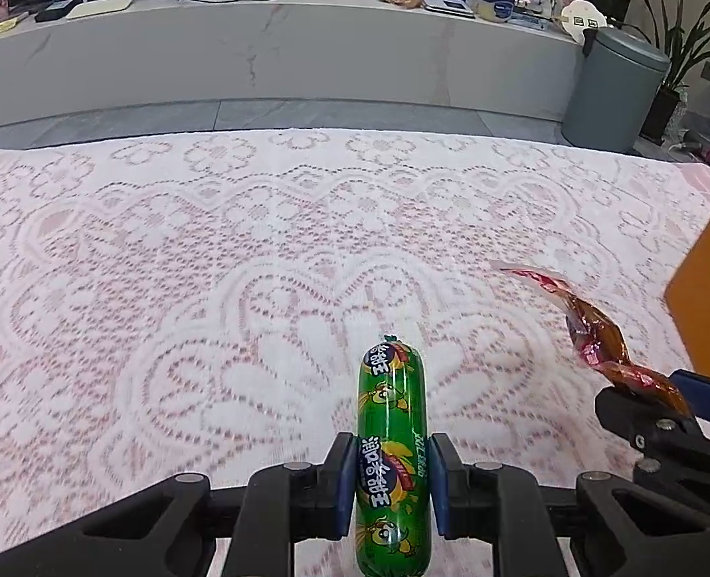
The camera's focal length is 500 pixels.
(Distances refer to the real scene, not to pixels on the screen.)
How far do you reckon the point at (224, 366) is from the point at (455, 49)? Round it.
Somewhere around 1.32 metres.
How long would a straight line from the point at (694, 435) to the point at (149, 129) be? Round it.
Around 1.38 metres, point to point.
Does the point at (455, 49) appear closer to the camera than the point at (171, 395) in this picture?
Nope
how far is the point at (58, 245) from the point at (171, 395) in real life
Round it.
I get 0.16 metres.
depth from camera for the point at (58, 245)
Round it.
0.30 metres from the camera.
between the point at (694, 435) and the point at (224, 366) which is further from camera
The point at (224, 366) is deeper.
